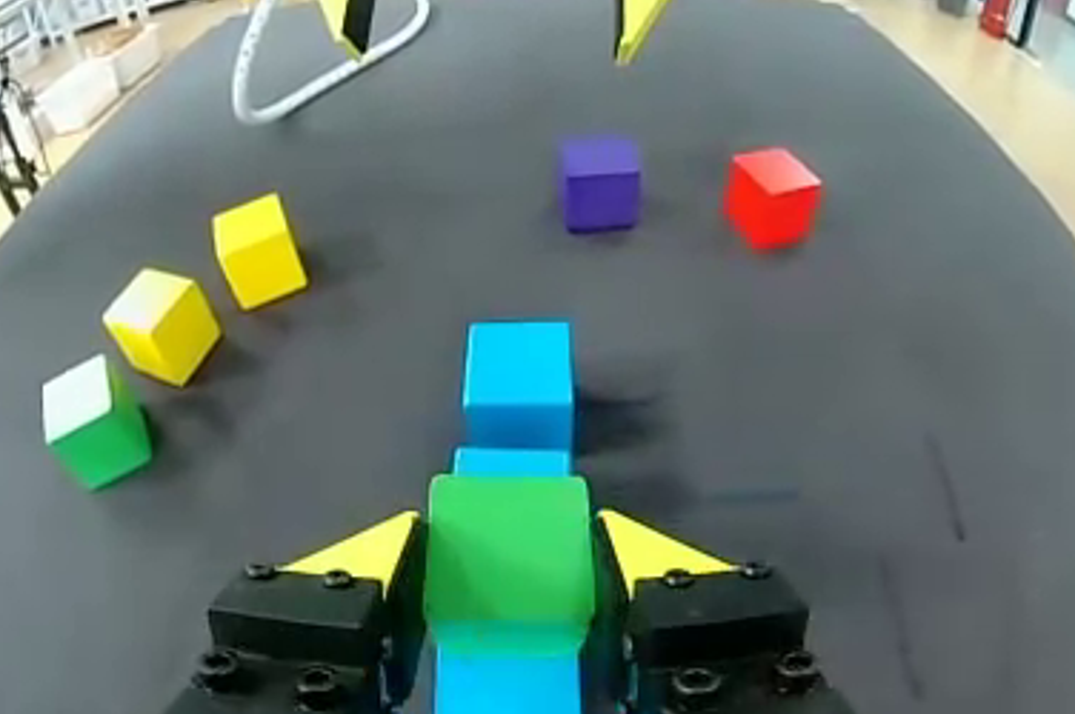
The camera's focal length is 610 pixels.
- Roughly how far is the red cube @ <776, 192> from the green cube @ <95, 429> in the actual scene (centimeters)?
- Somewhere around 26.6 centimeters.
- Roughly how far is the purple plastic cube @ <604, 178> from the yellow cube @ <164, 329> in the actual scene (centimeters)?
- Somewhere around 18.0 centimeters.
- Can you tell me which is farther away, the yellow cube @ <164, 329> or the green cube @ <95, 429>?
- Farther: the yellow cube
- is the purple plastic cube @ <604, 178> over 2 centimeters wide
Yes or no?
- Yes
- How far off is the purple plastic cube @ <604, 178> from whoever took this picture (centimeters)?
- Depth: 24.1 centimeters.
